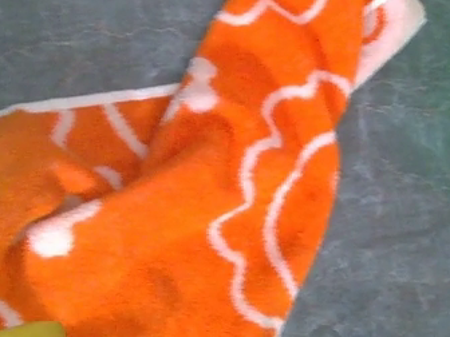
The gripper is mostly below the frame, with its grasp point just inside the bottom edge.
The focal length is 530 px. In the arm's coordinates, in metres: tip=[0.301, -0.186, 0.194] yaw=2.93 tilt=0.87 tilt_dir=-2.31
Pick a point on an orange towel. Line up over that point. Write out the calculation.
Orange towel: pixel (152, 219)
Spot straight below the gripper: (84, 307)
Gap right in the image ≈ 0.027 m
Gap up in the image ≈ 0.041 m
Image right, in the arm's axes = (cos(yaw), sin(yaw)) = (cos(2.93), sin(2.93)) = (-0.978, 0.210)
Image up, in the arm's axes = (-sin(yaw), cos(yaw)) = (-0.210, -0.978)
Move = gap right × image right + gap up × image up = 0.027 × (-0.978, 0.210) + 0.041 × (-0.210, -0.978) = (-0.035, -0.034) m
New position = tip + move = (0.301, -0.186) + (-0.035, -0.034) = (0.266, -0.220) m
Length of the move = √((-0.035)² + (-0.034)²) = 0.049 m
Already lined up (within 0.02 m)? 0.049 ≥ 0.02, so no
